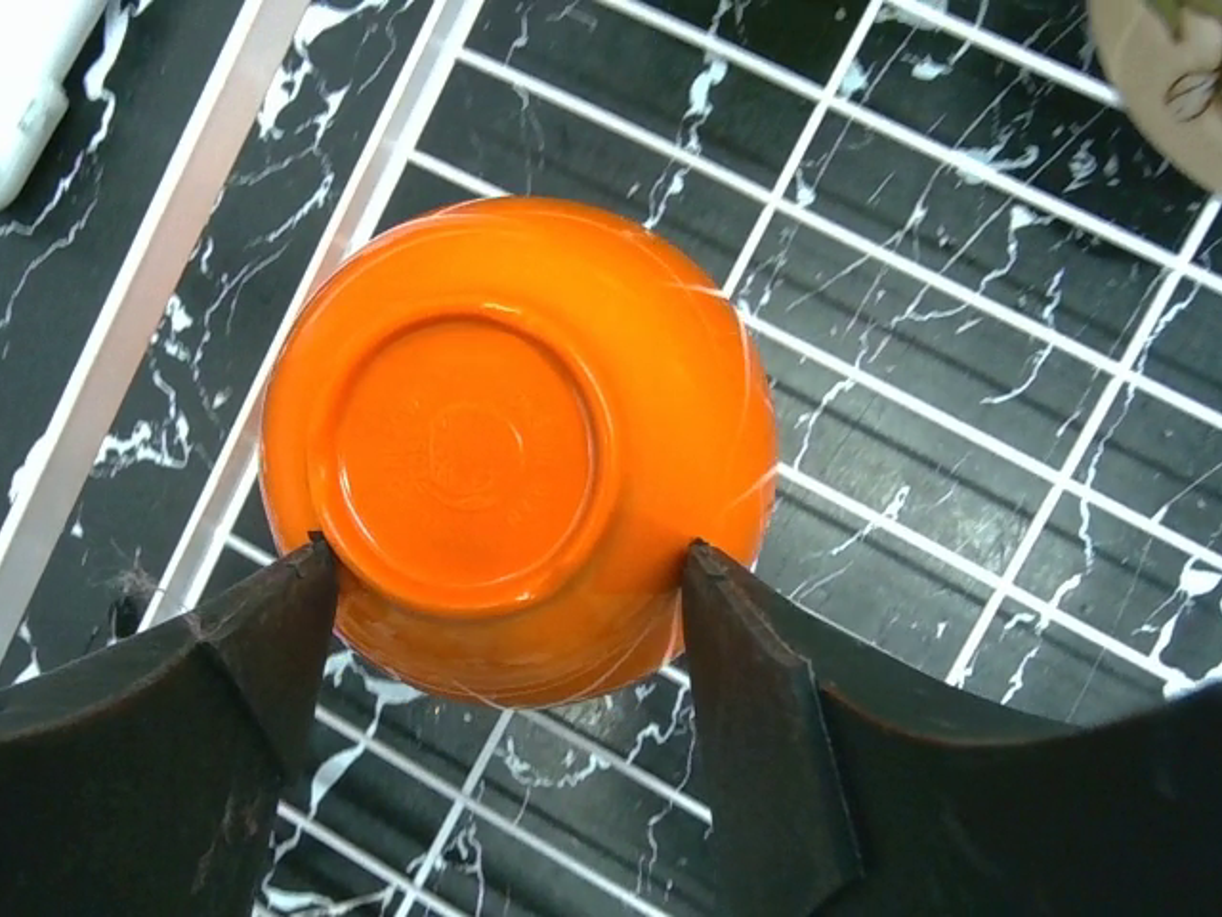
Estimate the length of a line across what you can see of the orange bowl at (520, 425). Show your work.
Actual size ≈ 9.7 cm
Edges: (355, 649), (674, 249)
Size in pixels = √((674 − 355)² + (649 − 249)²) = 512 px
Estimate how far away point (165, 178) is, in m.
0.254
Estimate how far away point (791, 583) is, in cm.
23.1
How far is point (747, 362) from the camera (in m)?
0.159
